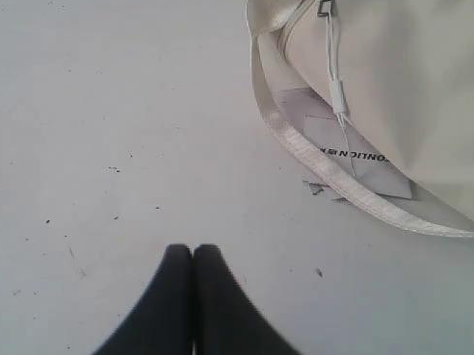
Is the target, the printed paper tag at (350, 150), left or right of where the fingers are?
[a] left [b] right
b
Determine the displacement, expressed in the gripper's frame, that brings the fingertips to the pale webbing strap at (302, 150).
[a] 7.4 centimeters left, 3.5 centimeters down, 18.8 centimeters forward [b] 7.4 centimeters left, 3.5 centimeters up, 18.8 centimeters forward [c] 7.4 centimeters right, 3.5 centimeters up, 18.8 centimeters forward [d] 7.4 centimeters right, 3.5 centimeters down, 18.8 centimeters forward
d
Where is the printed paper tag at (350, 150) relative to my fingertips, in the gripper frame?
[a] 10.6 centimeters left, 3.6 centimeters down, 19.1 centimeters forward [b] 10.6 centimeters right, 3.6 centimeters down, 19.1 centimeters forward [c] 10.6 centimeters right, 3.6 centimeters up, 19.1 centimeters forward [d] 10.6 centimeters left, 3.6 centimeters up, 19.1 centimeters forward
b
